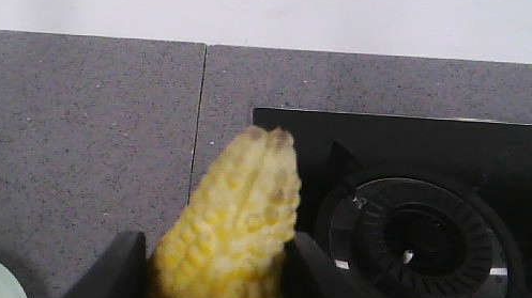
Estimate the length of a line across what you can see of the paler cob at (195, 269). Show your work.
Physical size ≈ 2.8 cm
Edge pixels: (148, 266), (281, 276)
Apparent size = sqrt((281 - 148)^2 + (276 - 266)^2) = 133 px
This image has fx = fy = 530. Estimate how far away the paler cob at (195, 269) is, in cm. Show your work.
Depth = focal length * physical size / apparent size = 530 * 2.8 / 133 = 11.2 cm
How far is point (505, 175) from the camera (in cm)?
53.6
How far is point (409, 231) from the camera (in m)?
0.456
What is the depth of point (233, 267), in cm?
10.3
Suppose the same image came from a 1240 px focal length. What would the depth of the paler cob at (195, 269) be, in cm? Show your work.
Depth = focal length * physical size / apparent size = 1240 * 2.8 / 133 = 26.1 cm
